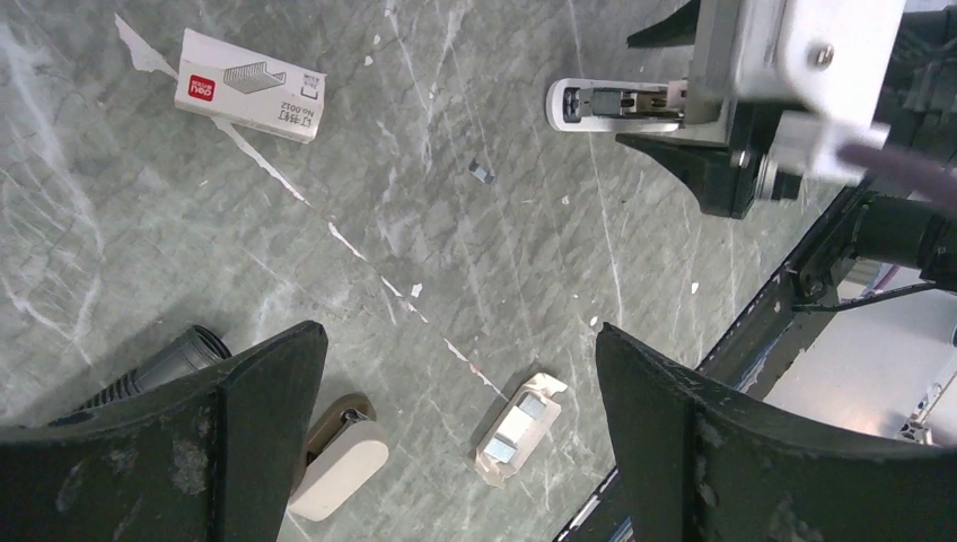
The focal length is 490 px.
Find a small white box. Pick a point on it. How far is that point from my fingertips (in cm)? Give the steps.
Where the fingertips would meet: pixel (457, 331), depth ≈ 14.9 cm
Small white box: pixel (240, 85), depth ≈ 19.3 cm
Forward = object depth − fingertip depth = 19.3 − 14.9 = 4.4 cm
Right of the fingertips ≈ -8.8 cm
Down from the fingertips ≈ -9.3 cm
Total distance = √(forward² + right² + down²) = √(4.4² + (-8.8)² + (-9.3)²) = 13.5 cm
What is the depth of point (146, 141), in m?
0.200
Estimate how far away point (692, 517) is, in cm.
8.1
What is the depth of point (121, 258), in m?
0.207
